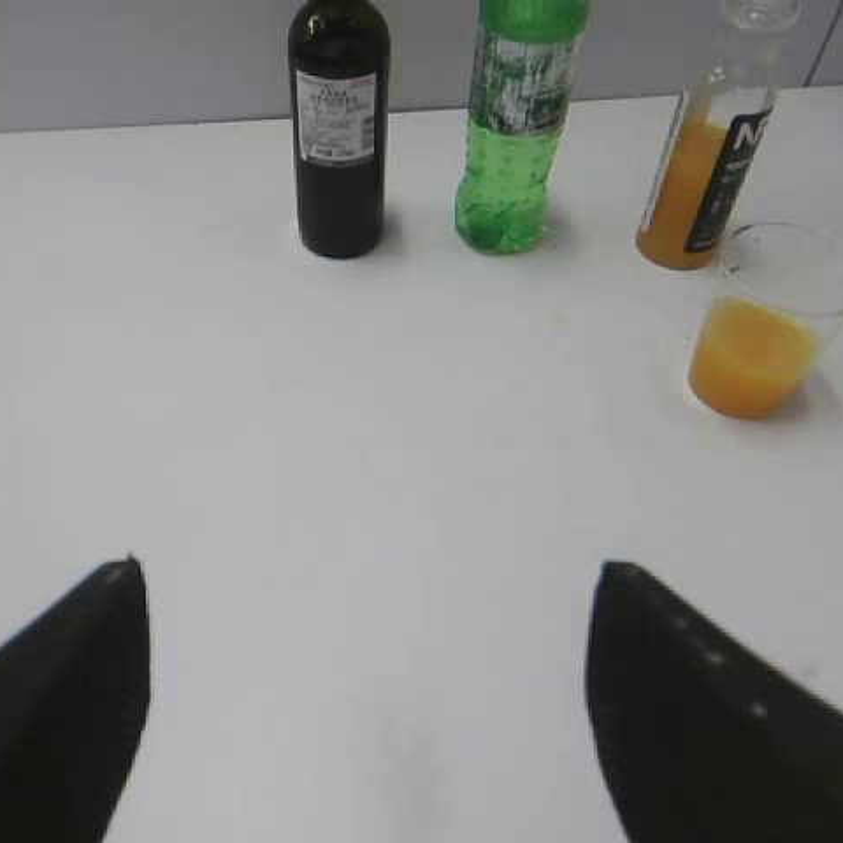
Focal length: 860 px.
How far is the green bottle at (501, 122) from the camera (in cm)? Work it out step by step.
True span ≈ 5.6 cm
Endpoints: (468, 118), (560, 130)
Span in the image = sqrt((560 - 468)^2 + (130 - 118)^2) = 93 px
Depth = focal length * true span / span in the image = 860 * 5.6 / 93 = 51.8 cm
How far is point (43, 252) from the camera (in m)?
0.586
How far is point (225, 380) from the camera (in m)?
0.506
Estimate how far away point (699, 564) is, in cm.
42.3
